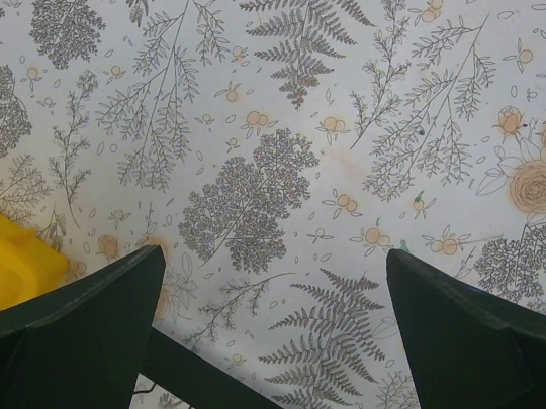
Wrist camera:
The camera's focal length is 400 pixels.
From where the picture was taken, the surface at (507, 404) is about 0.071 meters away.
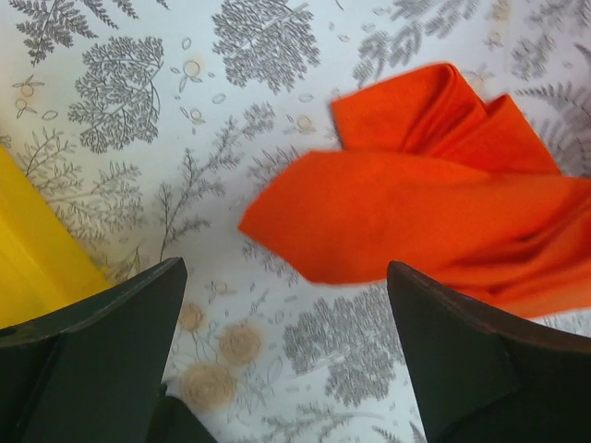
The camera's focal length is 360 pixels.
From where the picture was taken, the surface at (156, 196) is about 0.224 meters away.
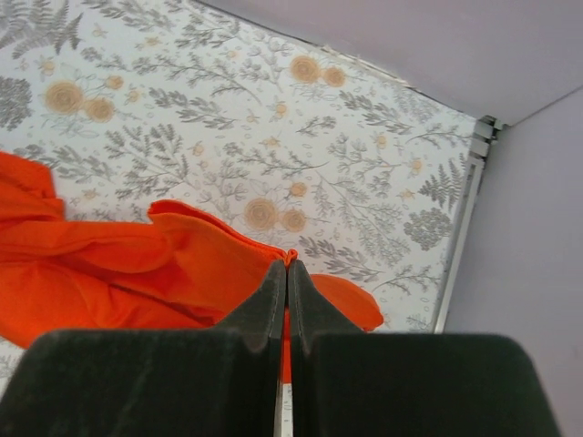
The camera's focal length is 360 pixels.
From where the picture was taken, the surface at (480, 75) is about 0.452 meters away.
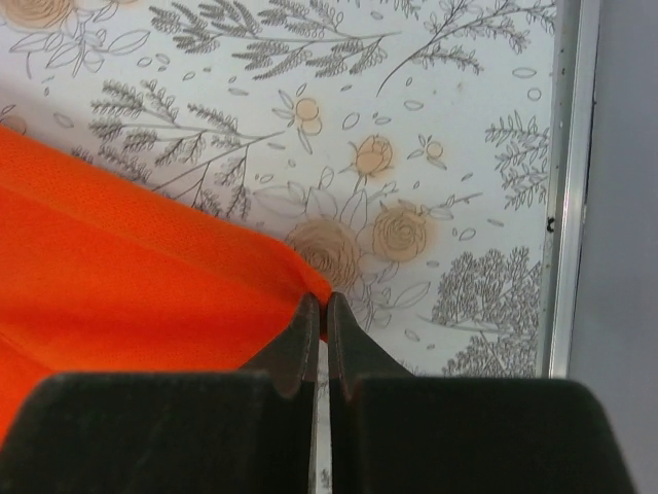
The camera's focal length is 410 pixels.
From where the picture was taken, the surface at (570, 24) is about 0.198 meters away.
